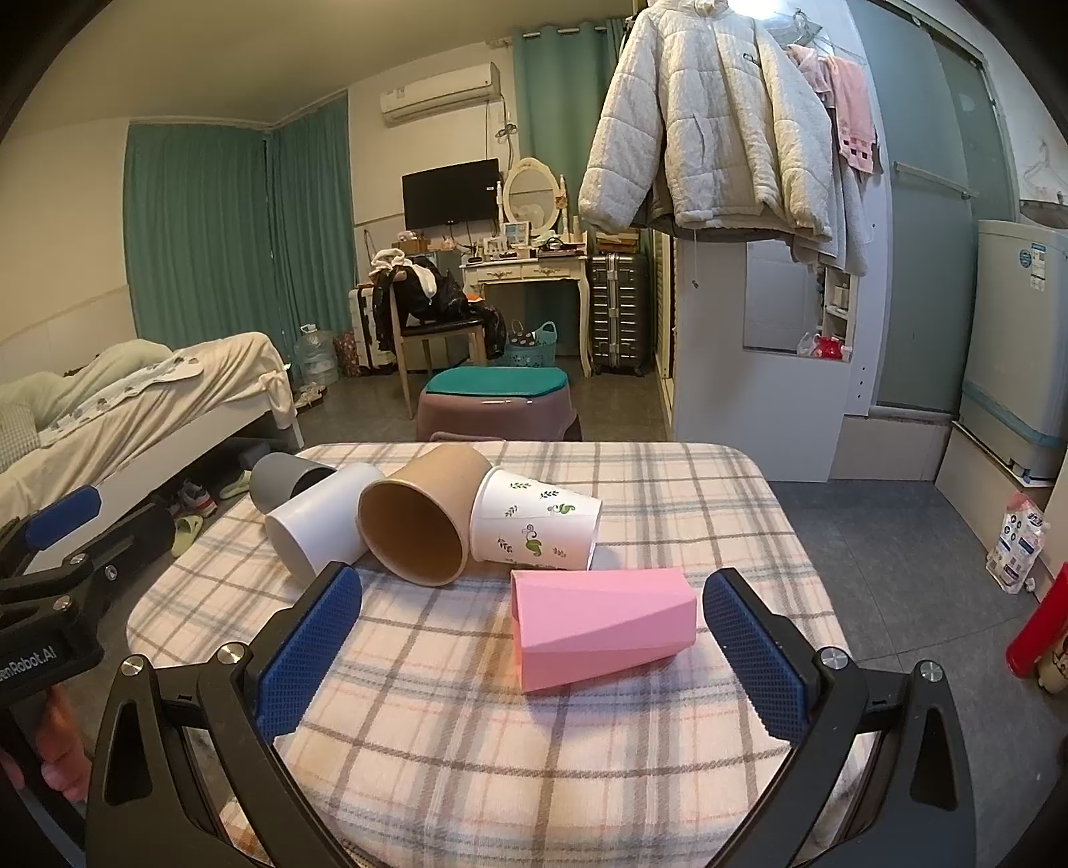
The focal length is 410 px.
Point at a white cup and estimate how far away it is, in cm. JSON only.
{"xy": [524, 519], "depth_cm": 26.8}
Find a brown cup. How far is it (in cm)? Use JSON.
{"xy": [413, 517], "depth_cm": 33.2}
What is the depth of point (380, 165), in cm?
248.3
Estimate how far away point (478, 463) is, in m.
0.319
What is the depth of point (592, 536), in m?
0.263
